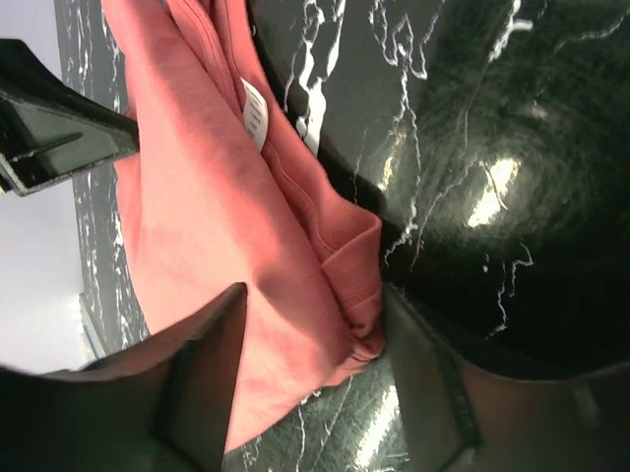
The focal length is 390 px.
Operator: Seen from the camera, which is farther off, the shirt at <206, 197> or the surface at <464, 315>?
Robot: The shirt at <206, 197> is deeper.
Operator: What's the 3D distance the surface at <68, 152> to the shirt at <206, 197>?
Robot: roughly 6.5 in
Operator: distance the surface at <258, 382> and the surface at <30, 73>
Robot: Straight line: 10.9 in.
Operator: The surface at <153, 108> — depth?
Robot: Around 7.8 in.
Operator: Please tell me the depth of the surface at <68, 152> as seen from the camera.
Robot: About 10.6 in.
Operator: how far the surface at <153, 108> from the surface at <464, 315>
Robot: roughly 7.0 in
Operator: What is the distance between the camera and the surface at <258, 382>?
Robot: About 7.1 in from the camera.
